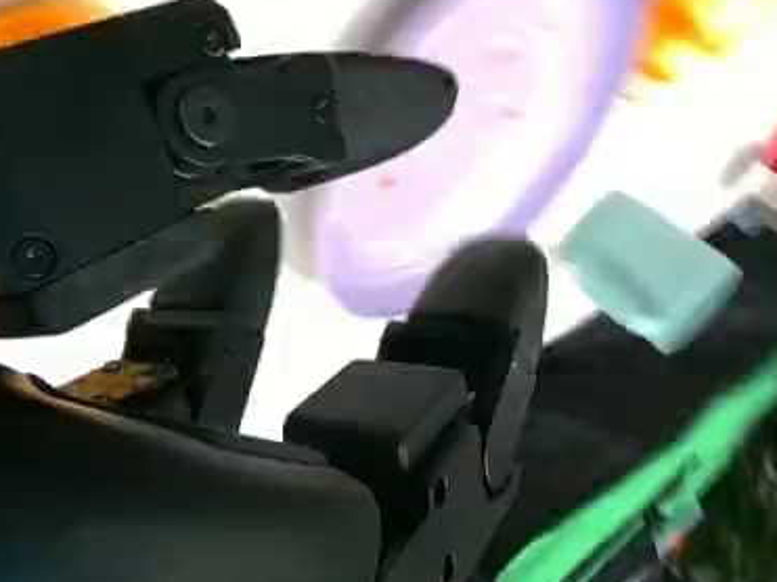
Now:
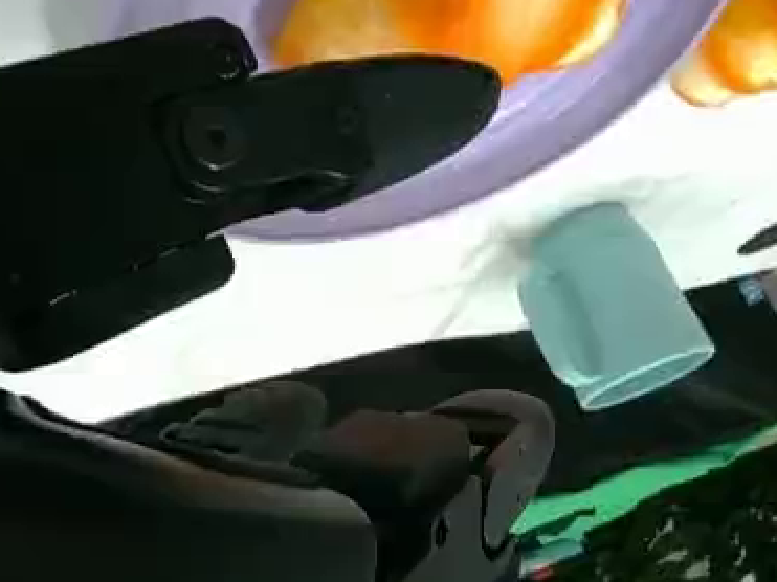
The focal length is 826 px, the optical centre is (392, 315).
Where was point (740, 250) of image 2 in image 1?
[721, 184]
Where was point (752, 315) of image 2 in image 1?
[761, 242]
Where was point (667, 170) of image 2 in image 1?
[640, 153]
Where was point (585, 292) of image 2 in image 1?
[622, 263]
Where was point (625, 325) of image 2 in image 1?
[662, 274]
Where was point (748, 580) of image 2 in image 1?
out of view
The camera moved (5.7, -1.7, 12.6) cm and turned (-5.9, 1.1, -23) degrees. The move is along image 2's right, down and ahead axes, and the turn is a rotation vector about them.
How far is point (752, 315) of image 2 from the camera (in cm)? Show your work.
In image 1: (761, 242)
Lens distortion: small
Corrected for the turn = (761, 242) rotated by (5.9, -1.1, 23) degrees = (760, 306)
Shift in y = 306 − 315 = -9 px, too small to triangulate
Estimated depth ≈ 103.6 cm
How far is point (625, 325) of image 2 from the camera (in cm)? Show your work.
In image 1: (662, 274)
Lens distortion: small
Corrected for the turn = (662, 274) rotated by (5.9, -1.1, 23) degrees = (657, 297)
Shift in x = 657 − 625 = 32 px
Pixels from centre = 657 − 392 = 265 px
Depth = (focal length × move right − pixels from centre × move ahead) / shift = (826 × 5.7 − 265 × 12.6) / 32 = (4708.2 − 3339) / 32 = 1369.2 / 32 = 42.8 cm
